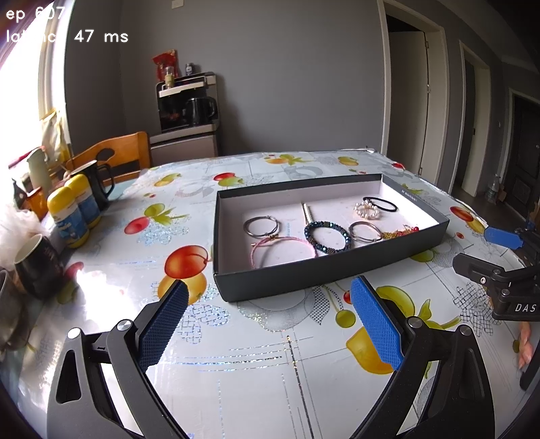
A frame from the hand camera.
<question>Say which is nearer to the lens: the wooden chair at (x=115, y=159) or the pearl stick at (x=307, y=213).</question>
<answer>the pearl stick</answer>
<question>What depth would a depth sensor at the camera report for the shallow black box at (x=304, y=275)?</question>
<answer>about 182 mm</answer>
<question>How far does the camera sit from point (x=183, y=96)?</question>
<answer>about 1058 mm</answer>
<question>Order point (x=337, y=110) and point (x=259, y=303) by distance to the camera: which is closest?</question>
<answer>point (x=259, y=303)</answer>
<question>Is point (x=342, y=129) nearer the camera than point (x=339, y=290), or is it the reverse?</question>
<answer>point (x=339, y=290)</answer>
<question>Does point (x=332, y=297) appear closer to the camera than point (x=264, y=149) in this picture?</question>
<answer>yes</answer>
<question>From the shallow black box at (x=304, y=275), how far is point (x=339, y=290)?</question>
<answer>about 43 mm</answer>
